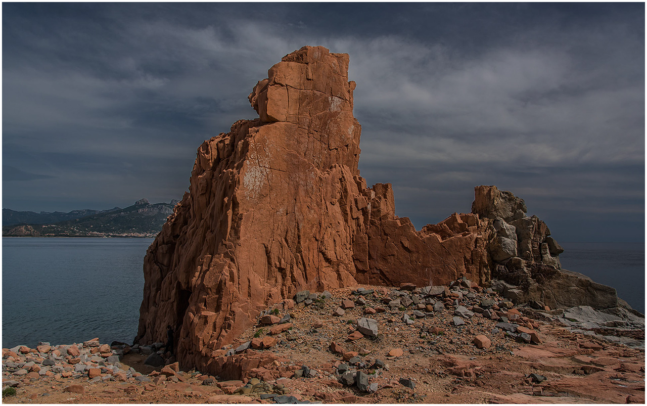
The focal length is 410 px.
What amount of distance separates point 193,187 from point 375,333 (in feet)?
40.5

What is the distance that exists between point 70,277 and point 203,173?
49759mm

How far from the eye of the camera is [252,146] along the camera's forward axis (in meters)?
17.7

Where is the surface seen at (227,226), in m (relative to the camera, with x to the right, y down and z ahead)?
(-3.98, 0.96, 16.84)

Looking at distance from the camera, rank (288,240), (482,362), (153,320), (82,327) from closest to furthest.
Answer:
(482,362)
(288,240)
(153,320)
(82,327)

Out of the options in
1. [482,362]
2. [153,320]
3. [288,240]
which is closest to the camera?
[482,362]

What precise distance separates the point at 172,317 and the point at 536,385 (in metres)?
15.8

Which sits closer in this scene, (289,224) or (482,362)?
(482,362)

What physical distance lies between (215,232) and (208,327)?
13.4 ft

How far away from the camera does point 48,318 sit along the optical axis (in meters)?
33.9

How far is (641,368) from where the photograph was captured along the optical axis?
13.2m

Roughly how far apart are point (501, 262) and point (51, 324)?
33.2 metres

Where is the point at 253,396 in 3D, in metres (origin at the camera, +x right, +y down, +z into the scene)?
(-2.00, 5.55, 11.73)

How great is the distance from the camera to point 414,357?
14398 mm

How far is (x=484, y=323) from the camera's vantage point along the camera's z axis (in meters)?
16.9

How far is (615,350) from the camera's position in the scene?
1509 centimetres

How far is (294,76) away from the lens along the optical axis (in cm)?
1942

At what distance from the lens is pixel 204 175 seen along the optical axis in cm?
2002

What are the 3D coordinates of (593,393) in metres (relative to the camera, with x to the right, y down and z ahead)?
(7.76, 5.46, 11.70)

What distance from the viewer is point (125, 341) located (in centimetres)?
2684

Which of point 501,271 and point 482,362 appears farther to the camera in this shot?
point 501,271

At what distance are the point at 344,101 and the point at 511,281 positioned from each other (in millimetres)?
12214

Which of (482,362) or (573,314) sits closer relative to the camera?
(482,362)
